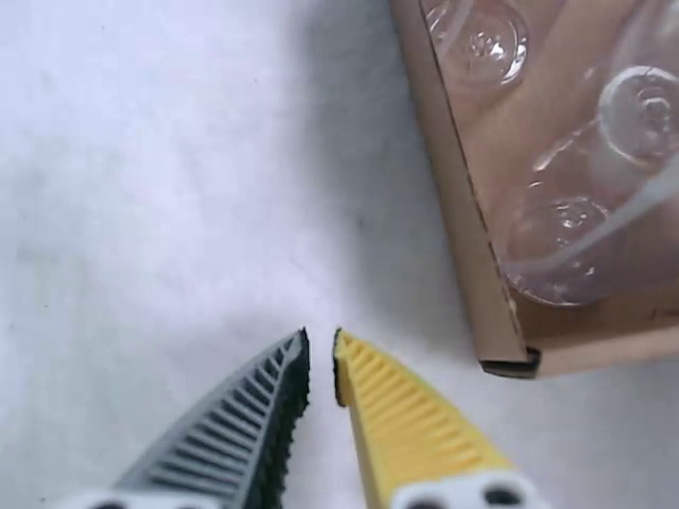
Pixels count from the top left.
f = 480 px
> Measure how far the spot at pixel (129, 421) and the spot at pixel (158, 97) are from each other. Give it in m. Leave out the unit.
0.117
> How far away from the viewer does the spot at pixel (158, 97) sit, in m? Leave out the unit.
0.182
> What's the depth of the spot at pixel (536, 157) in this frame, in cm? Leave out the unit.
16.7
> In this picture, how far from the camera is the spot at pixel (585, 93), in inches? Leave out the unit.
6.7
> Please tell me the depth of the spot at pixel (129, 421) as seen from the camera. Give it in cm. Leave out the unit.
15.7
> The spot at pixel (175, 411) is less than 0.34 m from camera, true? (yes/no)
Yes
